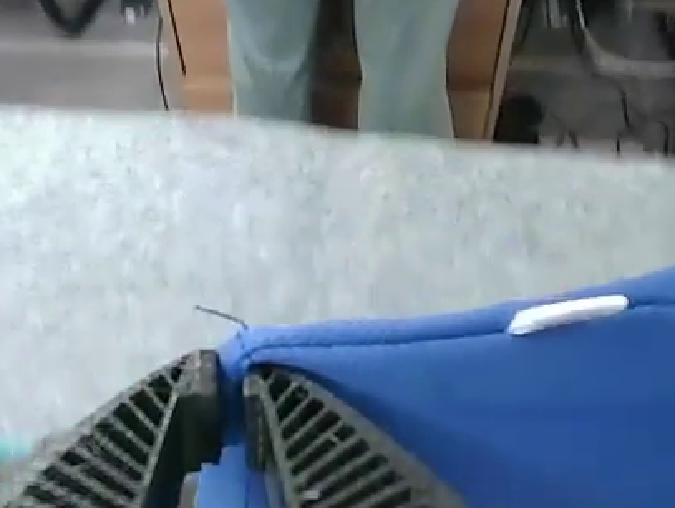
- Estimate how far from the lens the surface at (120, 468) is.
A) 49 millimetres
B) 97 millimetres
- B
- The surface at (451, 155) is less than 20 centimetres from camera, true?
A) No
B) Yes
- A
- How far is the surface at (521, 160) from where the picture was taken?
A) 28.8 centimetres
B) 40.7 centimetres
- B
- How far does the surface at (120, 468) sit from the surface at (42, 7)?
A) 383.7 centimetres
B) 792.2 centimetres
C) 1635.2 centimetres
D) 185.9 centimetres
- D
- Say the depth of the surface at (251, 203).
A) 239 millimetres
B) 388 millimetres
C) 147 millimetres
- B
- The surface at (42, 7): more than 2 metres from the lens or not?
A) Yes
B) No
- B
